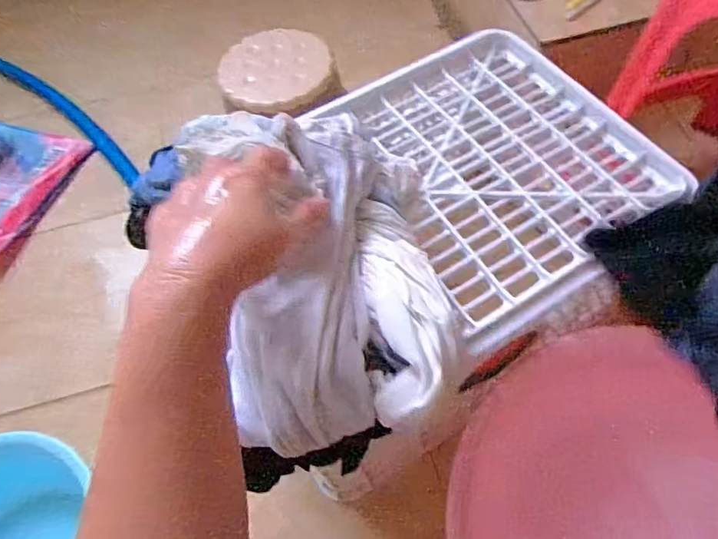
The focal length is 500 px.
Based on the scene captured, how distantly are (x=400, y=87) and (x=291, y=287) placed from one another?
13.60 inches

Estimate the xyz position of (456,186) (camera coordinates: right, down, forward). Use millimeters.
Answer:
(102, -87, 517)

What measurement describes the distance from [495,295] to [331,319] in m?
0.18

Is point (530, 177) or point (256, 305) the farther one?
point (530, 177)

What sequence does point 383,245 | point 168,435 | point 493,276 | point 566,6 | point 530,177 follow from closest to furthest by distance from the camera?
point 168,435 < point 383,245 < point 493,276 < point 530,177 < point 566,6

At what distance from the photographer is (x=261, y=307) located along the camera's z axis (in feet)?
1.21

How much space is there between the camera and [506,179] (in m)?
0.52

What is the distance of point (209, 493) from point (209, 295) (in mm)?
93

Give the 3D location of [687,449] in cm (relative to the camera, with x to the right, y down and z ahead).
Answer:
(35.4, 19.4, 51.9)

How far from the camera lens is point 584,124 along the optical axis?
1.815ft

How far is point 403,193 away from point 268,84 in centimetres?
42.8

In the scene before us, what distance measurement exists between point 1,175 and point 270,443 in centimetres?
98.1

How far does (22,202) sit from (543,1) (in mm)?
940

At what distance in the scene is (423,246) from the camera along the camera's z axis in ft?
1.58

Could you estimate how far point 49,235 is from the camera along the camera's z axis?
0.92 meters

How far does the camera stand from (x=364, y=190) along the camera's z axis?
1.447ft

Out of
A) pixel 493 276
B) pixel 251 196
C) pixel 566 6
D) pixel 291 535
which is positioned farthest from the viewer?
pixel 566 6

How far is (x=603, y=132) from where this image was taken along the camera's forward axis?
0.54m

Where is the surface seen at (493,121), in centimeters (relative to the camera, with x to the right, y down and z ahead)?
(15.4, -16.8, 56.4)

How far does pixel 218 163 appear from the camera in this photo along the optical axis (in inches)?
12.90

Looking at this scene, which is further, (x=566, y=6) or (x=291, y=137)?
(x=566, y=6)

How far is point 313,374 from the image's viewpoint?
0.34 m
